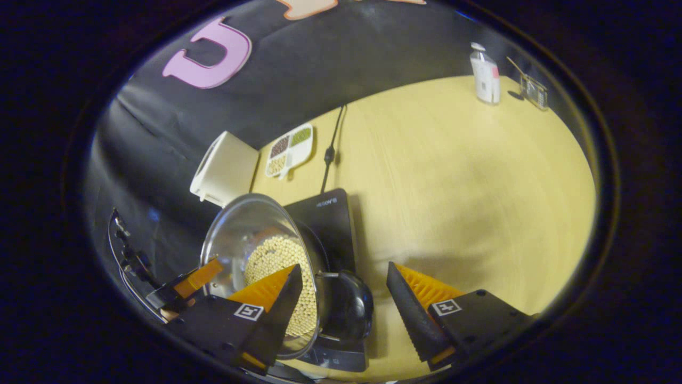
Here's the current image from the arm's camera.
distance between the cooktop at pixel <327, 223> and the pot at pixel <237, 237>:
18.5 cm
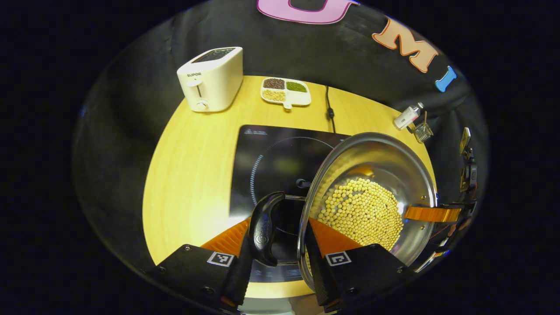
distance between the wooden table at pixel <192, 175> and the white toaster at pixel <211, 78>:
23.8 cm
